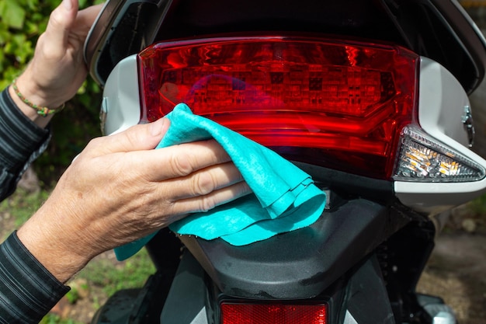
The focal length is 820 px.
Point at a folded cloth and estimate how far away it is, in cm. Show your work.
Location: (251, 210)
Edges: (157, 147), (320, 214)
Apparent size = √((320 - 157)² + (214 - 147)²) = 176 px
Physical size ≈ 12.8 cm
Depth = focal length · physical size / apparent size = 820 · 12.8 / 176 = 59.6 cm
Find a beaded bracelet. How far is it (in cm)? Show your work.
Location: (33, 106)
Edges: (12, 86), (57, 112)
Apparent size = √((57 - 12)² + (112 - 86)²) = 52 px
Physical size ≈ 6.0 cm
Depth = focal length · physical size / apparent size = 820 · 6.0 / 52 = 94.6 cm
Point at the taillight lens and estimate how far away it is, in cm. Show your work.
Location: (290, 95)
Edges: (139, 67), (411, 113)
Apparent size = √((411 - 139)² + (113 - 67)²) = 276 px
Physical size ≈ 21.6 cm
Depth = focal length · physical size / apparent size = 820 · 21.6 / 276 = 64.2 cm
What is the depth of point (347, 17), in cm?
66.4
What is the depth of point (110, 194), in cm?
59.6
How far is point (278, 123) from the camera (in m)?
0.640
